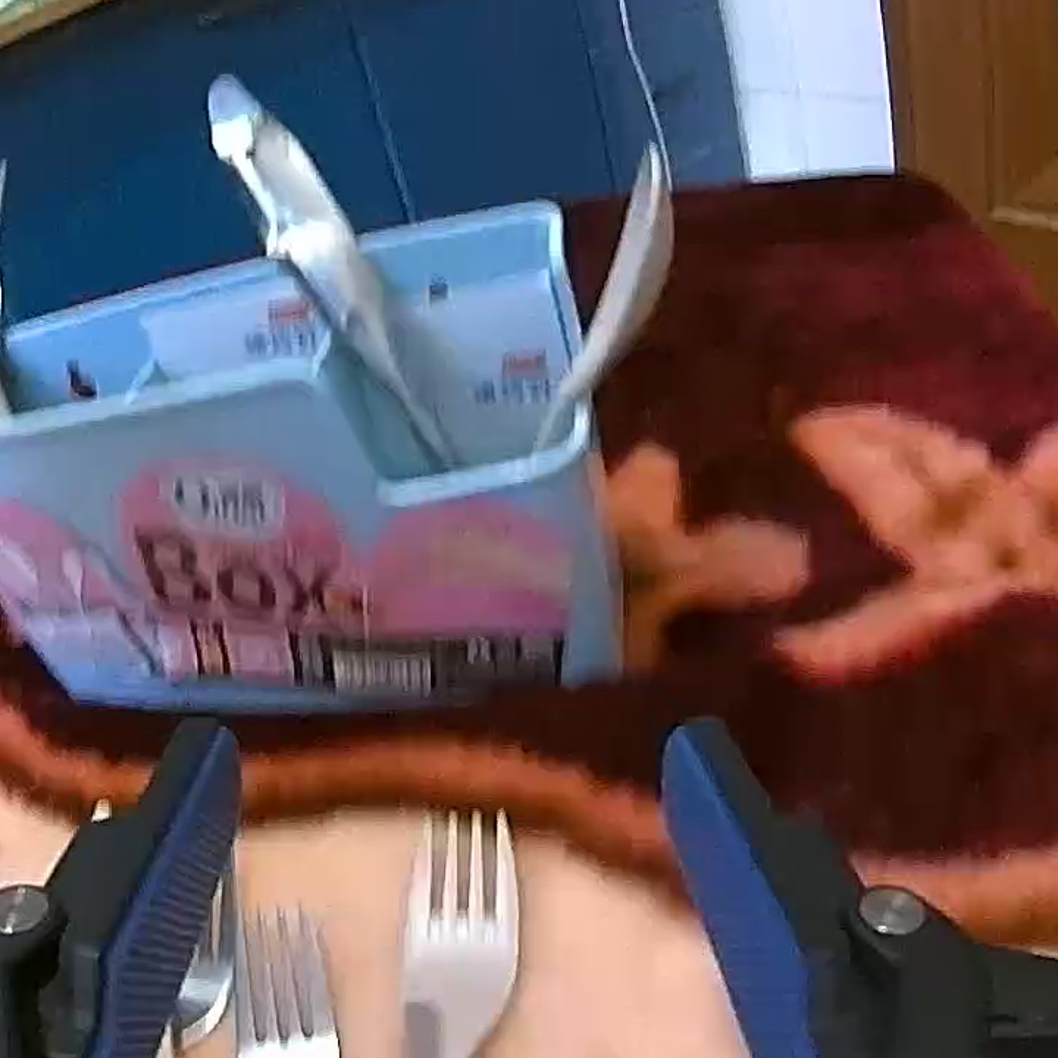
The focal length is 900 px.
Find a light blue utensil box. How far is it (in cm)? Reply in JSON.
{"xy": [227, 529], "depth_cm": 21.0}
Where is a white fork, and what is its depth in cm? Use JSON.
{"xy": [463, 908], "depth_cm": 18.8}
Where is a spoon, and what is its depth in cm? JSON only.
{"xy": [644, 252], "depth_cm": 18.2}
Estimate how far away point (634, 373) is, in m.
0.34
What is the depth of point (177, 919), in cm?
9.1
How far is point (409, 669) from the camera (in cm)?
23.5
